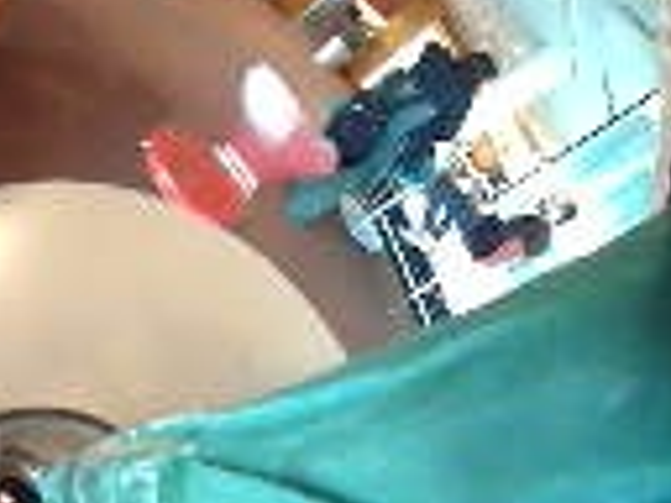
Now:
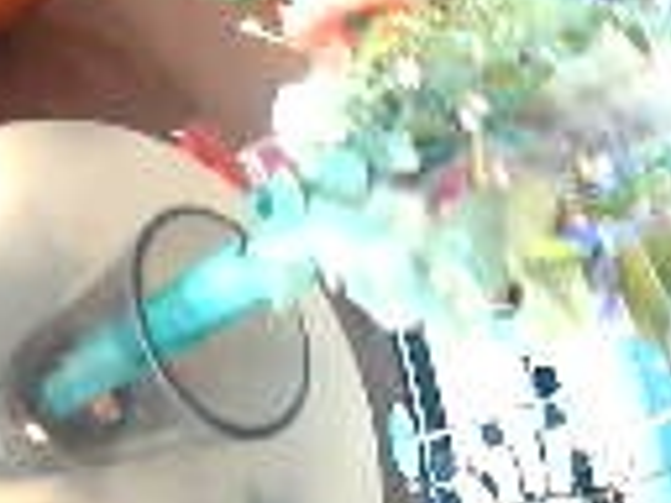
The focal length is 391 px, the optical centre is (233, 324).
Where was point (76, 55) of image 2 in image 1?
[32, 76]
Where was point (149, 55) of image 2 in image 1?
[110, 60]
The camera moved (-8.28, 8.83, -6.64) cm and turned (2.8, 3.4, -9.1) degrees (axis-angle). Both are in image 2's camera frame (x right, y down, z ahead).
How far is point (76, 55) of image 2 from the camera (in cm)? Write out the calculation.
In image 1: (32, 76)
Lens distortion: too large to triangulate
Depth ≈ 164.1 cm
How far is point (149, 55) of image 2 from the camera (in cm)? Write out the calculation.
In image 1: (110, 60)
Lens distortion: too large to triangulate
Depth ≈ 213.9 cm
